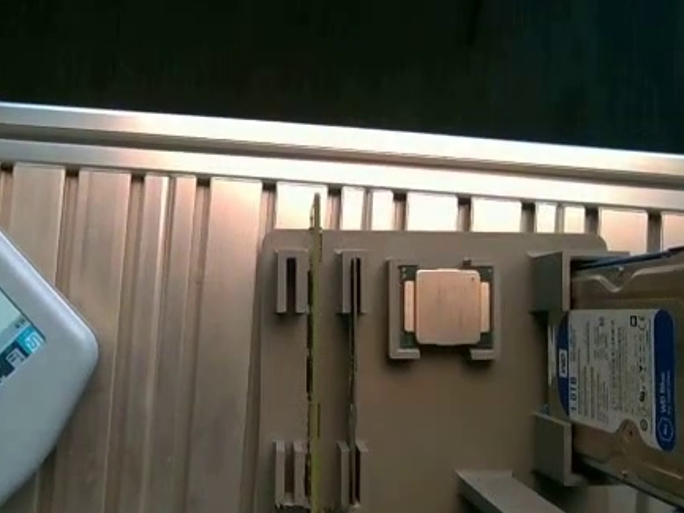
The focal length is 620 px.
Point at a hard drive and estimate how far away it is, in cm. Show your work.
Position in the image: (665, 389)
Edges: (668, 253), (668, 501)
Apparent size = 501 − 253 = 248 px
Actual size ≈ 10.1 cm
Depth = focal length × actual size / apparent size = 620 × 10.1 / 248 = 25.2 cm
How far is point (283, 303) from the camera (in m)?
0.345
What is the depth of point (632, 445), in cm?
27.6
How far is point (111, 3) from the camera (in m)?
1.234
